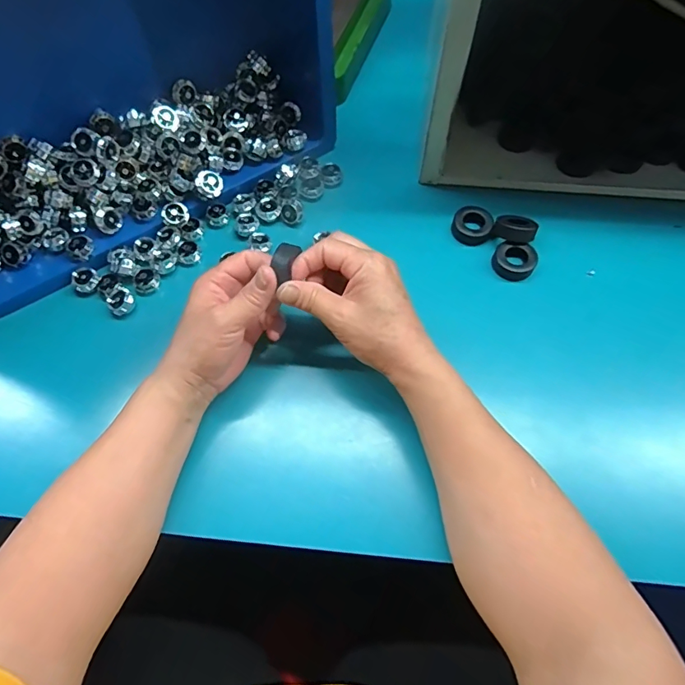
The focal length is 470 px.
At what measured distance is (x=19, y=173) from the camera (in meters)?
0.415

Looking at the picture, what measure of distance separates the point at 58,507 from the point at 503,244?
42.9cm

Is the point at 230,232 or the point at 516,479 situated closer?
the point at 516,479

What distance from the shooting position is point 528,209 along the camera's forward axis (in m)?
0.490

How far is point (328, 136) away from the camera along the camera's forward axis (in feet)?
1.682

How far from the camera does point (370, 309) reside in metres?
0.332

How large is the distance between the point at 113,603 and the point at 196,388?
6.03 inches

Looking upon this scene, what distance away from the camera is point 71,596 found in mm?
284

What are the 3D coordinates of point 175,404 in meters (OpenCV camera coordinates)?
(-0.122, 0.045, 0.337)

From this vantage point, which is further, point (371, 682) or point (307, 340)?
point (371, 682)

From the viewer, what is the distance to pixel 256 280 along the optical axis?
1.125 ft

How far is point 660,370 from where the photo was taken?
433 mm

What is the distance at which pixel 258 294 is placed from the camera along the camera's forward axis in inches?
13.58

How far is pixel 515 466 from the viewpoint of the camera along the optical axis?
0.306m

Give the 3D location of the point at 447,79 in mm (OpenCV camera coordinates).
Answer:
(88, -223, 398)

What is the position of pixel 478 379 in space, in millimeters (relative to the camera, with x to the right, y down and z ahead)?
(128, 34, 462)

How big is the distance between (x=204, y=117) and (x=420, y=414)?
1.233 feet

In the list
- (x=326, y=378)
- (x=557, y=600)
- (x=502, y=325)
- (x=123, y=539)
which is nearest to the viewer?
(x=557, y=600)

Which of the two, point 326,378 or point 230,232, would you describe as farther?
point 230,232

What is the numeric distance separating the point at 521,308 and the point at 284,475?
26.9cm

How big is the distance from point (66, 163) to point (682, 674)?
58.1cm

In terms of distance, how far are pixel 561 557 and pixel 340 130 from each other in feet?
1.519

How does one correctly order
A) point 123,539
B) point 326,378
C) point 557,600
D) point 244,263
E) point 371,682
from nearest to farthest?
1. point 557,600
2. point 123,539
3. point 244,263
4. point 326,378
5. point 371,682
